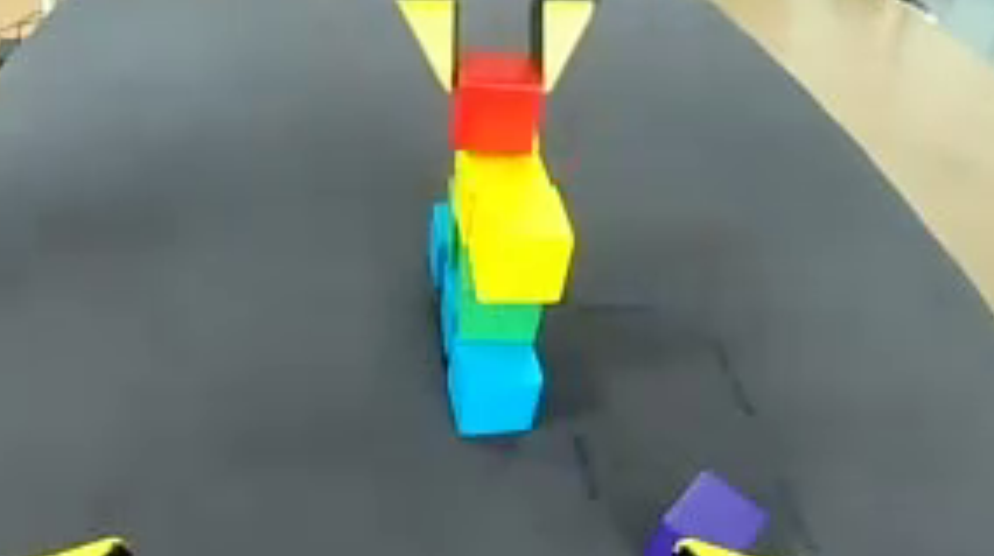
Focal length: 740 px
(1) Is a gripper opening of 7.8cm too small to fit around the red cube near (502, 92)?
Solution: no
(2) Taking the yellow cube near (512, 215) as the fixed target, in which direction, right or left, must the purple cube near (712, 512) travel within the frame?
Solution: left
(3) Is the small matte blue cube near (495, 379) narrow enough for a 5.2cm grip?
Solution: yes
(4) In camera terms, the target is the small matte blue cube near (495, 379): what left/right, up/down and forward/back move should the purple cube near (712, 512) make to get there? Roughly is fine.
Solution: 7cm to the left; 4cm up; 4cm forward
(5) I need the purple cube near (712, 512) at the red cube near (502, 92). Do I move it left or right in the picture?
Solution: left
